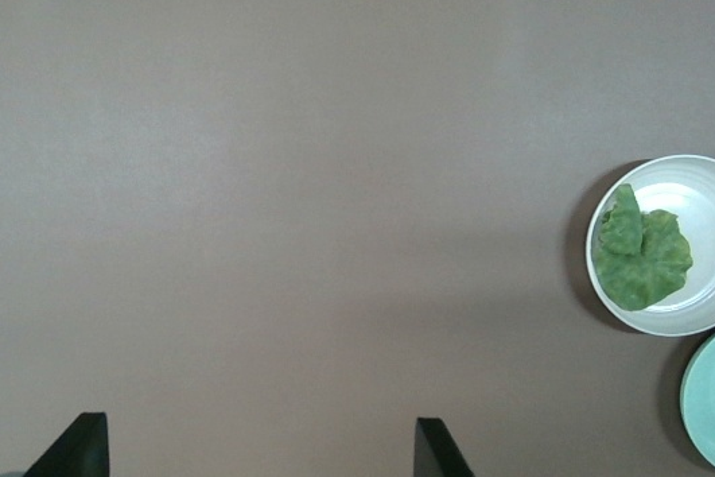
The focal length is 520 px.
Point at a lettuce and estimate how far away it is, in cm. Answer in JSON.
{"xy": [641, 252], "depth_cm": 56.9}
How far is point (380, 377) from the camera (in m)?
0.603
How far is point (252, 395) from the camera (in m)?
0.608
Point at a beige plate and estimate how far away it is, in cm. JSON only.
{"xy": [695, 186], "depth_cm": 56.7}
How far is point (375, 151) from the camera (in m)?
0.579
